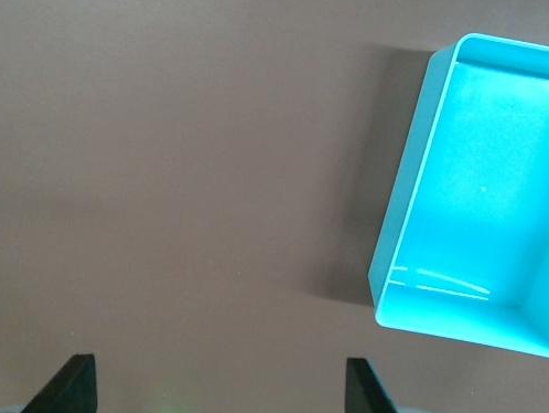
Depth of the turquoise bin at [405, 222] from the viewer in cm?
46.7cm.

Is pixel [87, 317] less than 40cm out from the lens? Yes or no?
No.

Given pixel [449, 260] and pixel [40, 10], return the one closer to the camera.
Pixel [40, 10].

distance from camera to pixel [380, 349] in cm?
62.5cm.

